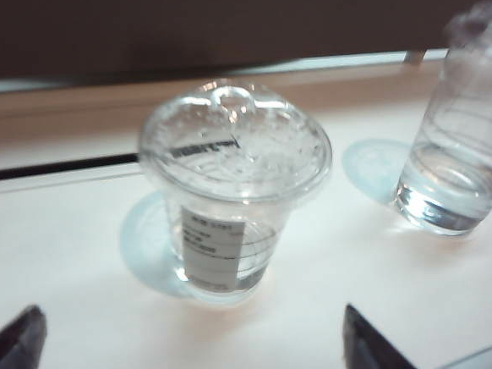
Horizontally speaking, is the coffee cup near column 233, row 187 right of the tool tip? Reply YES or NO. YES.
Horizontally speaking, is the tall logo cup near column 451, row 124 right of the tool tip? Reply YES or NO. YES.
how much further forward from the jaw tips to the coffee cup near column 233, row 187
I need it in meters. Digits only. 0.086
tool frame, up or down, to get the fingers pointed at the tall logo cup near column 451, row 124 down
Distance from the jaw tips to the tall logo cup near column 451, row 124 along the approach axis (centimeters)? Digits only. 17.6
